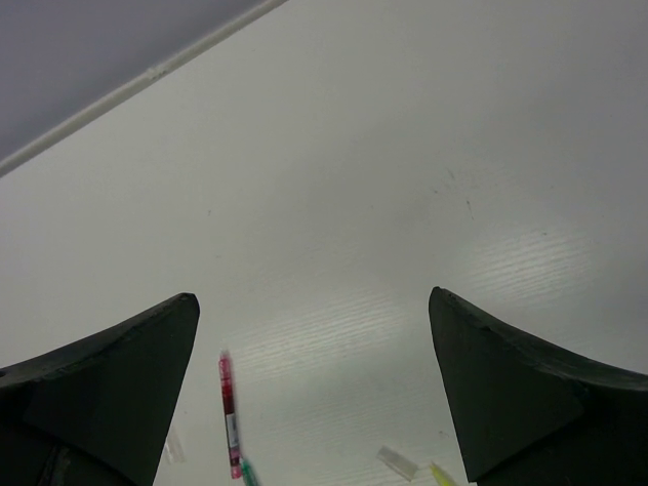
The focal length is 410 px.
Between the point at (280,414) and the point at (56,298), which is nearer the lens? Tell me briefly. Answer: The point at (280,414).
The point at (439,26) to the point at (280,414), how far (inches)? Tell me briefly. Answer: Straight line: 15.3 inches.
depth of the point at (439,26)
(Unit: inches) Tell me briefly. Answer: Estimated at 14.7 inches.
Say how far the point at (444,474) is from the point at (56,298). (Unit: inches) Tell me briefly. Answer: approx 18.8 inches
